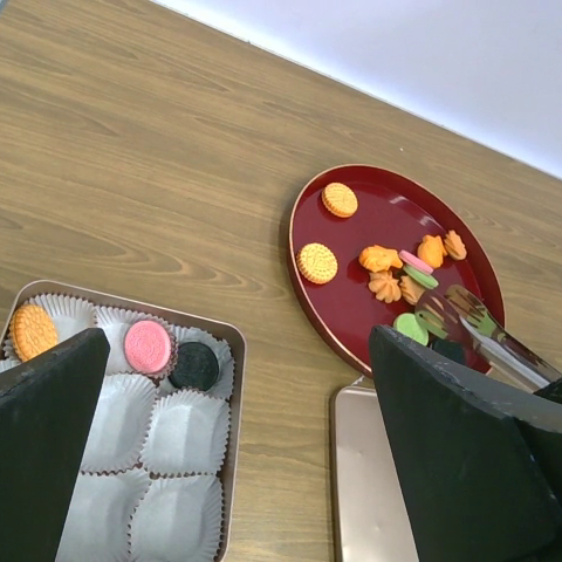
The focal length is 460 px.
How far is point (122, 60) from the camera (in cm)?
54.6
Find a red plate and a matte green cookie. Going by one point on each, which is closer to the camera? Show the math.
Red plate: at (397, 211), depth ≈ 60.6 cm
Matte green cookie: at (405, 319), depth ≈ 50.9 cm
Comparison: 50.9 < 60.6
Answer: matte green cookie
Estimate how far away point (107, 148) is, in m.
0.477
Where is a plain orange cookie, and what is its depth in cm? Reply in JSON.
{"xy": [33, 333], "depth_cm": 33.2}
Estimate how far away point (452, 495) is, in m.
0.092
